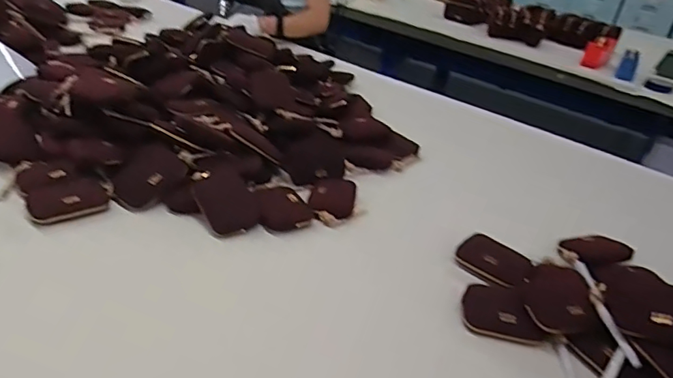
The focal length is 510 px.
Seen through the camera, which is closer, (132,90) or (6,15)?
(132,90)

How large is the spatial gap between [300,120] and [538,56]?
1929 mm

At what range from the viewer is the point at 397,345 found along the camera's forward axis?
0.640 meters

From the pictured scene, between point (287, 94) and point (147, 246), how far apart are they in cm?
47.1

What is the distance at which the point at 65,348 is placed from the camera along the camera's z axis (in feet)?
2.072

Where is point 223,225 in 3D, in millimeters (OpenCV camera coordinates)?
(-185, 60, 833)

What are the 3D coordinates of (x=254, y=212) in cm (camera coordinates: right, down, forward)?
(-13.6, 3.9, 85.0)

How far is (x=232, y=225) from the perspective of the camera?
832mm

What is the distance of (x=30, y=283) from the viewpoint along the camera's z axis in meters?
0.690

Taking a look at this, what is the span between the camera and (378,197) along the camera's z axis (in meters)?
0.978

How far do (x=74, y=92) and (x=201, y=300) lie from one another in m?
0.536

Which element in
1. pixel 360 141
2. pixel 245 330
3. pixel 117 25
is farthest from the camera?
pixel 117 25

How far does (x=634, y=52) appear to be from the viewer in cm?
229.6

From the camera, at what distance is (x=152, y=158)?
2.997ft

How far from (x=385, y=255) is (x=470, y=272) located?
134 mm

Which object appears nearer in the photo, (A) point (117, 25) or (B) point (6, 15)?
(B) point (6, 15)

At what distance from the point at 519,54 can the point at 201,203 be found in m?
2.248

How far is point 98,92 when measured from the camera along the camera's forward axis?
3.285ft

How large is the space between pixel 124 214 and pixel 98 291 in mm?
163

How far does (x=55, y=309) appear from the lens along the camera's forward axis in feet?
2.201

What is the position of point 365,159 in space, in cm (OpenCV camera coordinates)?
(6.1, -6.1, 107.0)

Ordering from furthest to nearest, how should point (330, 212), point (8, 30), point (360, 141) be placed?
1. point (8, 30)
2. point (360, 141)
3. point (330, 212)

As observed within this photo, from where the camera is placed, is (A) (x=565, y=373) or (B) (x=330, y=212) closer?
(A) (x=565, y=373)
